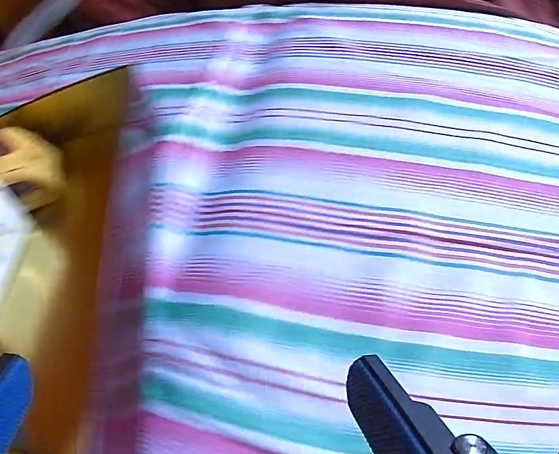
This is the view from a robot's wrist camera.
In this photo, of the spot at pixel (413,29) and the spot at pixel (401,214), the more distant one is the spot at pixel (413,29).
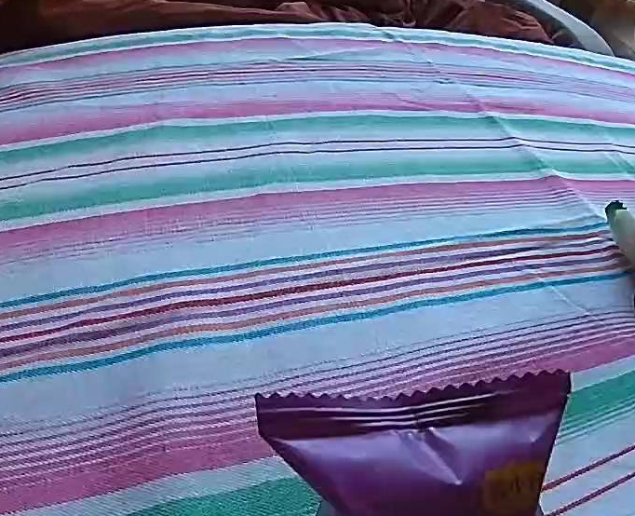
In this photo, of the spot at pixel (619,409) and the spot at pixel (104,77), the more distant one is the spot at pixel (104,77).
